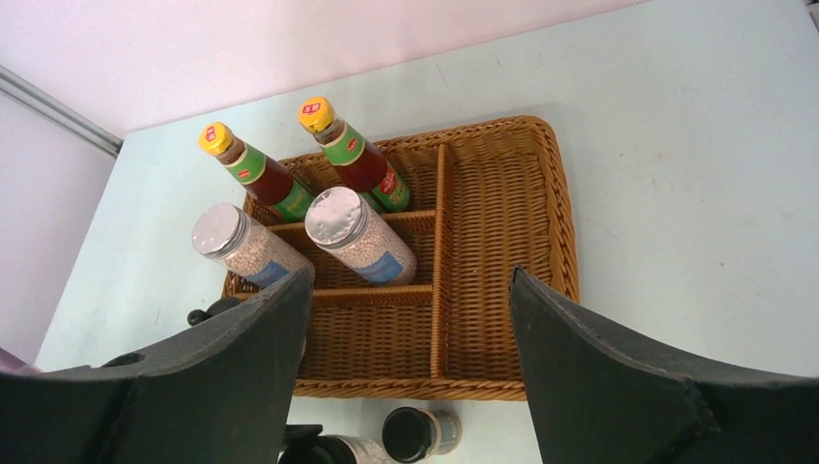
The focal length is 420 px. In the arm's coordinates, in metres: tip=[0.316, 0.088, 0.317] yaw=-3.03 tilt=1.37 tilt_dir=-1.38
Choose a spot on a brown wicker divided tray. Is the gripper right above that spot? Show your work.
Brown wicker divided tray: pixel (413, 340)
Going straight down, the gripper lands at: (522, 381)
Gap right in the image ≈ -0.110 m
Gap up in the image ≈ 0.048 m
Image right, in the arm's axes = (cos(yaw), sin(yaw)) = (cos(-3.03), sin(-3.03)) = (-0.994, -0.111)
Image up, in the arm's axes = (-sin(yaw), cos(yaw)) = (0.111, -0.994)
Move = gap right × image right + gap up × image up = -0.110 × (-0.994, -0.111) + 0.048 × (0.111, -0.994) = (0.115, -0.036) m
Goal = tip + move = (0.316, 0.088) + (0.115, -0.036) = (0.431, 0.052) m
Length of the move = √(0.115² + (-0.036)²) = 0.121 m
Lined up (within 0.02 m)? 0.121 ≥ 0.02, so no
